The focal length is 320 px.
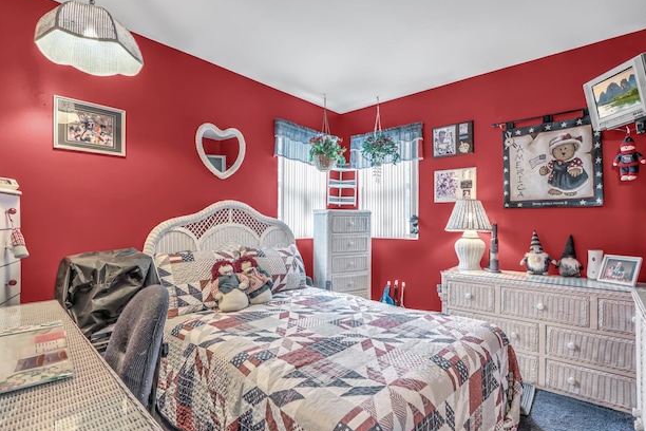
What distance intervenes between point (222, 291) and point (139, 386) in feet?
4.09

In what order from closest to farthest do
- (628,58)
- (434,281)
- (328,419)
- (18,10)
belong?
(328,419) → (18,10) → (628,58) → (434,281)

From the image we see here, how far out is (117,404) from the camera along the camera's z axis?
29.5 inches

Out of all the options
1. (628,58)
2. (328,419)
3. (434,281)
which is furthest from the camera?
(434,281)

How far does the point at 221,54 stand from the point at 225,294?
2018 mm

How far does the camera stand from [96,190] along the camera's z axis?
2.27 meters

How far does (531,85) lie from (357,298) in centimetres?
243

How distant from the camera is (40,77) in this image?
204 cm

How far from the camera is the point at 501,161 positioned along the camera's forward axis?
307 centimetres

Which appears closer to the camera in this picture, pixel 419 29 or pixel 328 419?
pixel 328 419

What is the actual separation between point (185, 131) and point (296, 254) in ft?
4.78

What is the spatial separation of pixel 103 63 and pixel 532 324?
3.34 meters

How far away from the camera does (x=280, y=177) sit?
358 cm

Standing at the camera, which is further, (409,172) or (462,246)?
(409,172)

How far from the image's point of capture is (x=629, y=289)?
2.19 meters

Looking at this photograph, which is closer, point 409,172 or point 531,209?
point 531,209

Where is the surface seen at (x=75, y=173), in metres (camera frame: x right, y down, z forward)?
(-1.68, -0.28, 2.18)

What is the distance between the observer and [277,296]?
103 inches

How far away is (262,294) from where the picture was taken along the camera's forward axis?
241 centimetres

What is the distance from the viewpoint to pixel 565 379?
236cm

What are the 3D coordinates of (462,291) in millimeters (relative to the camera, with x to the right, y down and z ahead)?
(1235, 666, 2885)

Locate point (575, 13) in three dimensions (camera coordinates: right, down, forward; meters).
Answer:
(1.73, -1.39, 2.24)

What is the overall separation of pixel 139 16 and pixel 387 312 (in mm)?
2660
